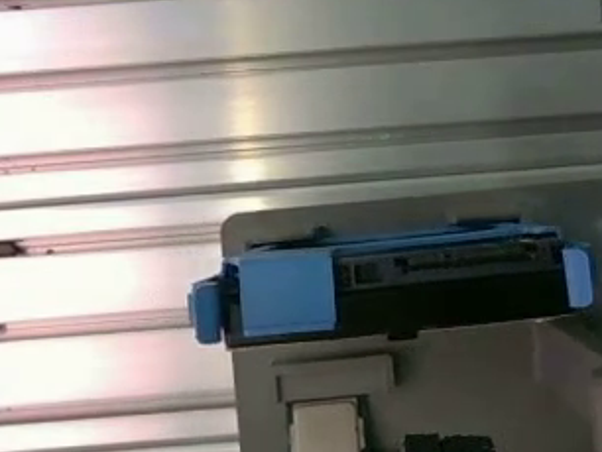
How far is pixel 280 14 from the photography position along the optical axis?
0.38 metres

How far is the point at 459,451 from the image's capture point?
15.3cm

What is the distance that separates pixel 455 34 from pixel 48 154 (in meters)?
0.21

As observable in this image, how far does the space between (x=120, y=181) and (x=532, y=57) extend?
0.688ft

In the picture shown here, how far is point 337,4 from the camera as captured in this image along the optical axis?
378 mm

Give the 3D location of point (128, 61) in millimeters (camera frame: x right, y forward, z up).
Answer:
(-83, 389, 81)

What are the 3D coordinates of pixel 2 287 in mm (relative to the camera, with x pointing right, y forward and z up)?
(-142, 396, -29)

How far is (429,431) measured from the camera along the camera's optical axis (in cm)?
36.9

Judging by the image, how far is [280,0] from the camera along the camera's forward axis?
1.249ft

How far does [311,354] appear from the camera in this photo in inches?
14.64

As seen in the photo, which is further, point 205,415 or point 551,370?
point 205,415

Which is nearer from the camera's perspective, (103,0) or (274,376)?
(274,376)

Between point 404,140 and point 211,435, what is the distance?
0.556ft

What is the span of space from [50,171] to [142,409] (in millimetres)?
123

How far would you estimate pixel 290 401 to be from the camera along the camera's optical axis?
0.37 metres

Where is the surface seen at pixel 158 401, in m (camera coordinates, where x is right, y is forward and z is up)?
(-0.067, 0.391, -0.084)

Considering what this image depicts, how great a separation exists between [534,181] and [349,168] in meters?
0.09

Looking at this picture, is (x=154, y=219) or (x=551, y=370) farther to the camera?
(x=154, y=219)

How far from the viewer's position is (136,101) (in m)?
0.39

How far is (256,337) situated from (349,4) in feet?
0.69

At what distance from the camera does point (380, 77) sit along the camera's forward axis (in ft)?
1.24
